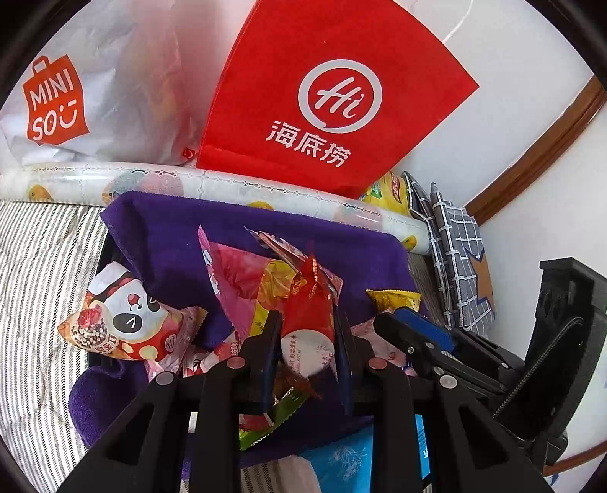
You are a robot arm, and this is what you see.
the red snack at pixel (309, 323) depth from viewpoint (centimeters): 9.3
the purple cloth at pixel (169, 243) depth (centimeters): 18.9
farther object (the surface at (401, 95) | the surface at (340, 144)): surface at (340, 144)
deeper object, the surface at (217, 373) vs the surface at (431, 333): surface at (431, 333)
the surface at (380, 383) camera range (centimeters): 6.4
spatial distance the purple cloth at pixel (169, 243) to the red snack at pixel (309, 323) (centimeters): 16.1
